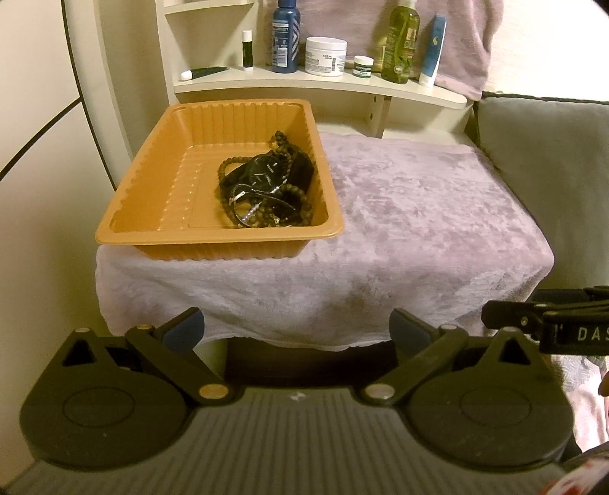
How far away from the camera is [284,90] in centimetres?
45.0

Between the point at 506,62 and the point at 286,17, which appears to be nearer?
the point at 286,17

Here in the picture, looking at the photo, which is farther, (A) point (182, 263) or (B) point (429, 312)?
(B) point (429, 312)

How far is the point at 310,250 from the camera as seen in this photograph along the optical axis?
0.282m

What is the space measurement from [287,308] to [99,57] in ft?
1.703

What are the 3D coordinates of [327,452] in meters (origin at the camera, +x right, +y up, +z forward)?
(0.005, -0.038, 0.040)

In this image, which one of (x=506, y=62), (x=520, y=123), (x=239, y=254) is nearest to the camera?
(x=239, y=254)

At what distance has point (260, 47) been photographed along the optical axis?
0.388 metres

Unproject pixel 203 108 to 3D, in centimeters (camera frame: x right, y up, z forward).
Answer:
(-13.9, 19.4, 36.5)

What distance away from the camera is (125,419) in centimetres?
4.2

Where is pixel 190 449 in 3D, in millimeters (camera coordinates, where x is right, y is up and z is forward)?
(-20, -38, 39)

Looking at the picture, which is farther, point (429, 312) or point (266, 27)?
point (266, 27)

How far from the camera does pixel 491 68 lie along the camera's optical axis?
0.412 m

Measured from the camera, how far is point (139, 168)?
26.2cm

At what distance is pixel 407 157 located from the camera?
1.350 ft

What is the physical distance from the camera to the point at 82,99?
367 millimetres

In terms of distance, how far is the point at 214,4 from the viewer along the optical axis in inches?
10.42

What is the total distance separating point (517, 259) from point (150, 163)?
0.469 metres

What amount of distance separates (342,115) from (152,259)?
41.7 cm

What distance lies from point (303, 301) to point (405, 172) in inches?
9.35

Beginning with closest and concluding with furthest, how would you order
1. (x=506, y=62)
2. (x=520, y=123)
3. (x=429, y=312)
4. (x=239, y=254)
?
(x=239, y=254)
(x=429, y=312)
(x=520, y=123)
(x=506, y=62)

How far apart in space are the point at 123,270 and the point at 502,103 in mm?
663

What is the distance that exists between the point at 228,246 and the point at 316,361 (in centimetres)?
73.8
